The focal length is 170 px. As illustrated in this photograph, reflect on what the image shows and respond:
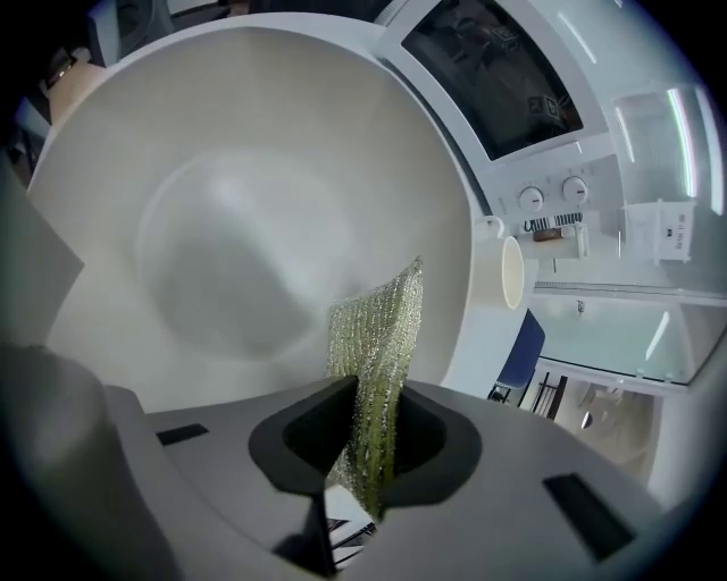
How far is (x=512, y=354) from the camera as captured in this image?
40.2 cm

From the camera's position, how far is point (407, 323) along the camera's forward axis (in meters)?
0.09

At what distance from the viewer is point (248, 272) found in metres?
0.12

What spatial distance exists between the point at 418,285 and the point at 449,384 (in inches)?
8.81

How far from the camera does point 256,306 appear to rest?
122 millimetres

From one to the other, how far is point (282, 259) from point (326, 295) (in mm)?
48

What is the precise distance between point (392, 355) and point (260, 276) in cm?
11.5

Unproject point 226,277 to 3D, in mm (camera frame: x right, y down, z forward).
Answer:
(-111, -9, 112)

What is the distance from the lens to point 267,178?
0.405 ft

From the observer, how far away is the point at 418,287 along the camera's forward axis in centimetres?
9.7

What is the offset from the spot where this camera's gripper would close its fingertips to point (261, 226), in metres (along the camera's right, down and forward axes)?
(-0.081, -0.105, 0.017)

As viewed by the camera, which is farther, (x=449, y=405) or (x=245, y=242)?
(x=245, y=242)

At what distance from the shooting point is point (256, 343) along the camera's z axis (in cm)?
12.0

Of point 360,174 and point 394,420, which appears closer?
point 394,420

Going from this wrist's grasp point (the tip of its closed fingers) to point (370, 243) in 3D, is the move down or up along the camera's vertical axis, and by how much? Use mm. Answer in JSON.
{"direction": "up", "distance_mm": 93}

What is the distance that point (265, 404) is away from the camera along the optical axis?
57 mm

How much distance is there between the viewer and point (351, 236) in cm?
14.7

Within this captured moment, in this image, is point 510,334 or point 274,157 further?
point 510,334

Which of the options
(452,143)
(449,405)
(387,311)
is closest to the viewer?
(449,405)

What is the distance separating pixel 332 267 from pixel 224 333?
0.341 feet

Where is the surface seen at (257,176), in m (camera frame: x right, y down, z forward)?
(-0.097, -0.099, 0.120)

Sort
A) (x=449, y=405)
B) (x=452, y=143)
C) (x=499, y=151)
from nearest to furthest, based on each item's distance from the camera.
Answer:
(x=449, y=405) < (x=499, y=151) < (x=452, y=143)

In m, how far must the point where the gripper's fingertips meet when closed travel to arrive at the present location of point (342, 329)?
0.03

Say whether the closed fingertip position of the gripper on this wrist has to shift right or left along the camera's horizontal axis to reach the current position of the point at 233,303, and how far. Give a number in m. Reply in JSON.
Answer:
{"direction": "left", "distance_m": 0.098}

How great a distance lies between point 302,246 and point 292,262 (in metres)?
0.02

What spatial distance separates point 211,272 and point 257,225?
5.3cm

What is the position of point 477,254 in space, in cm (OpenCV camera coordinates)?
(12.1, -3.8, 17.0)
